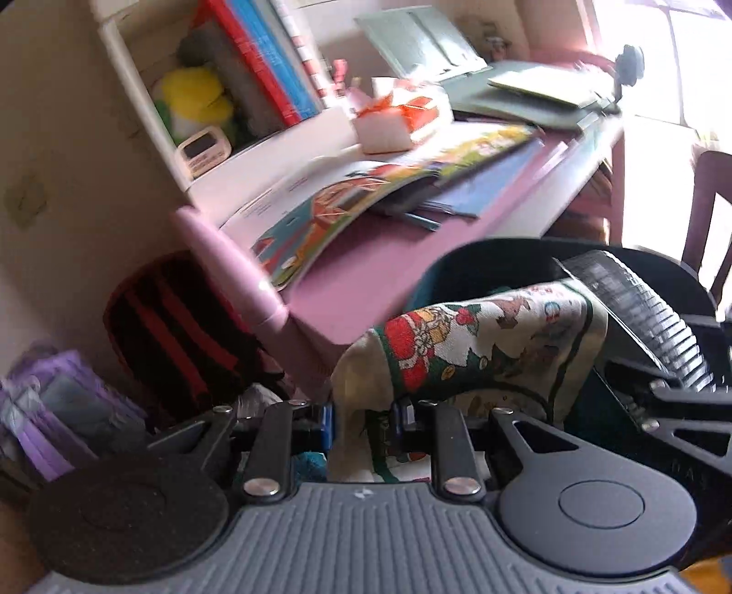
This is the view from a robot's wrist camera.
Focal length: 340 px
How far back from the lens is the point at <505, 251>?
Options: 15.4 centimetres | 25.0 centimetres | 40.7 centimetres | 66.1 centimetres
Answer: 25.0 centimetres
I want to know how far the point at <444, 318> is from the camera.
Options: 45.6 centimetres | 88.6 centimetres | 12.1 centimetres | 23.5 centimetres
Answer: 12.1 centimetres
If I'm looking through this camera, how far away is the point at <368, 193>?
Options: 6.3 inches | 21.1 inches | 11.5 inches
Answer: 11.5 inches
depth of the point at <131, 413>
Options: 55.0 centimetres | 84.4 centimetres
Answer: 55.0 centimetres
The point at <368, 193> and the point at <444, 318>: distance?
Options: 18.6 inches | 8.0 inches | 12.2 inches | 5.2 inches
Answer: 8.0 inches
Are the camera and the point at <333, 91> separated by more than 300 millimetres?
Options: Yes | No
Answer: Yes
